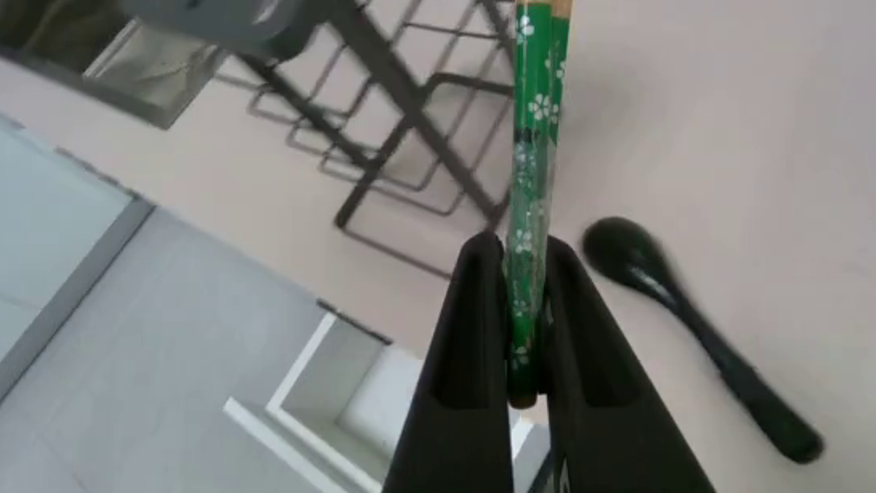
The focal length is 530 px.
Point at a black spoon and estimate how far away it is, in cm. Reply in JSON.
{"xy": [628, 257], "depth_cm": 29.4}
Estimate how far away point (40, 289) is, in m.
1.590
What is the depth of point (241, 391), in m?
1.378
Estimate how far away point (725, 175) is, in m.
0.322
